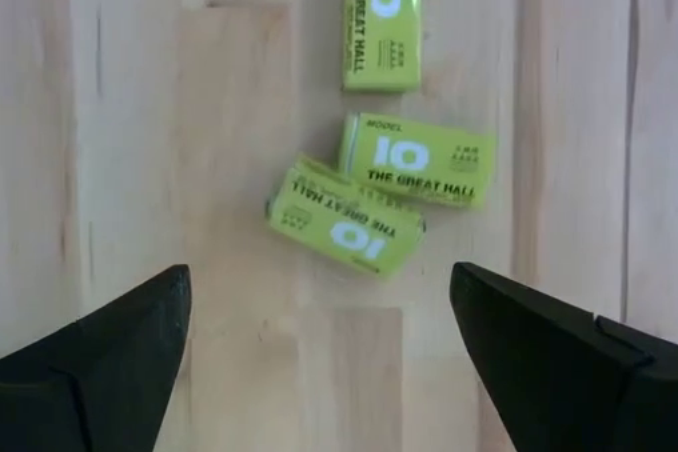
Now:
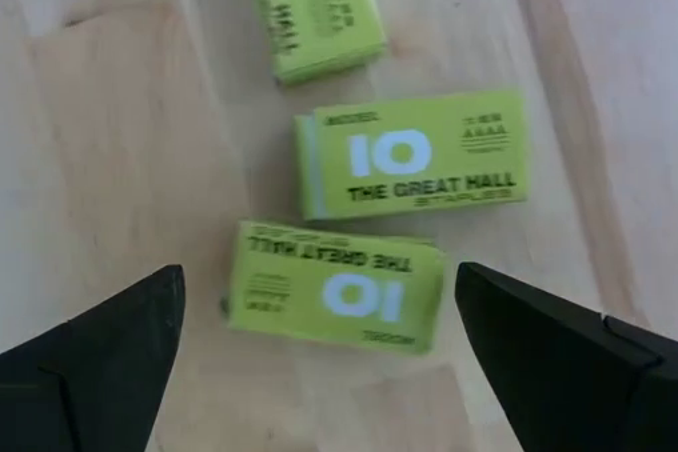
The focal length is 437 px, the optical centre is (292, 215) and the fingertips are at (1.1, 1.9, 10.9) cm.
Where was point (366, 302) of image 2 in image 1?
[358, 243]
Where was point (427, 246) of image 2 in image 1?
[411, 223]
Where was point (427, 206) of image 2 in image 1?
[416, 194]
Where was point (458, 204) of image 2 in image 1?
[435, 199]
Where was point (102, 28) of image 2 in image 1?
[231, 15]
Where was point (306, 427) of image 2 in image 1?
[292, 325]
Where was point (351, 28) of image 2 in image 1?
[400, 68]
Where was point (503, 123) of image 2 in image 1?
[478, 155]
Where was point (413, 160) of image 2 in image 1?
[415, 163]
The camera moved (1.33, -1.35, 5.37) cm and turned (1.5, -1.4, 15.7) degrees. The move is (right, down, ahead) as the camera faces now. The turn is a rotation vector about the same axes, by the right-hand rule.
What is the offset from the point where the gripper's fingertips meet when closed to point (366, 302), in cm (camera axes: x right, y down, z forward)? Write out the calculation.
Same point in image 1: (358, 243)
Lens distortion: small
Without the rotation = (358, 243) rotated by (-1.5, 1.4, -15.7) degrees = (376, 234)
Parallax in y = 234 - 302 = -68 px
Pixels from centre = 234 - 215 = 19 px
Depth = (focal length * move down - pixels from centre * move ahead) / parallax = (437 * (-1.35) - 19 * 5.37) / (-68) = (-589.95 - 102.03) / (-68) = -691.98 / (-68) = 10.2 cm
Right of the camera = (x - centre x) * depth / focal length = (366 - 292) * 10.2 / 437 = 1.7 cm
Down from the camera = (y - centre y) * depth / focal length = (302 - 215) * 10.2 / 437 = 2.0 cm
Offset = (right, down, depth) - fingertips = (1.7, 2.0, 10.2) - (1.1, 1.9, 10.9) = (0.6, 0.1, -0.7) cm
Between the fingers? yes
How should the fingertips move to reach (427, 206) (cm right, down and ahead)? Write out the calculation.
Same point in image 1: (416, 194)
Lens distortion: small
Without the rotation = (416, 194) rotated by (-1.5, 1.4, -15.7) degrees = (418, 171)
Parallax in y = 171 - 206 = -35 px
Pixels from centre = 171 - 215 = -44 px
Depth = (focal length * move down - pixels from centre * move ahead) / parallax = (437 * (-1.35) - (-44) * 5.37) / (-35) = (-589.95 - (-236.28)) / (-35) = -353.67 / (-35) = 10.1 cm
Right of the camera = (x - centre x) * depth / focal length = (427 - 292) * 10.1 / 437 = 3.1 cm
Down from the camera = (y - centre y) * depth / focal length = (206 - 215) * 10.1 / 437 = -0.2 cm
Offset = (right, down, depth) - fingertips = (3.1, -0.2, 10.1) - (1.1, 1.9, 10.9) = (2.0, -2.1, -0.8) cm
Between the fingers? no
